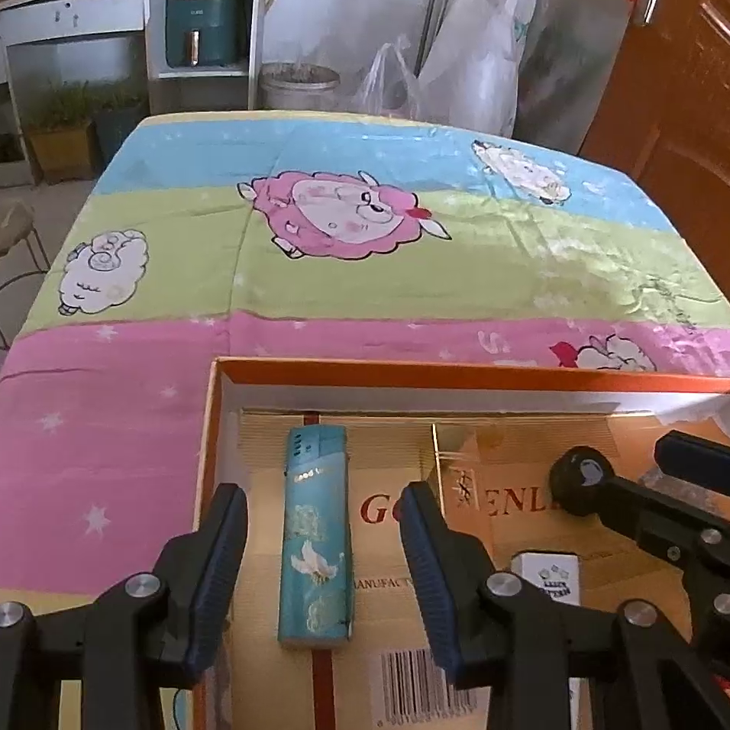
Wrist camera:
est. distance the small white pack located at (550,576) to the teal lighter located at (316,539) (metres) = 0.084
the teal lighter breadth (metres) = 0.021
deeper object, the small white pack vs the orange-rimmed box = orange-rimmed box
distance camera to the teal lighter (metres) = 0.147
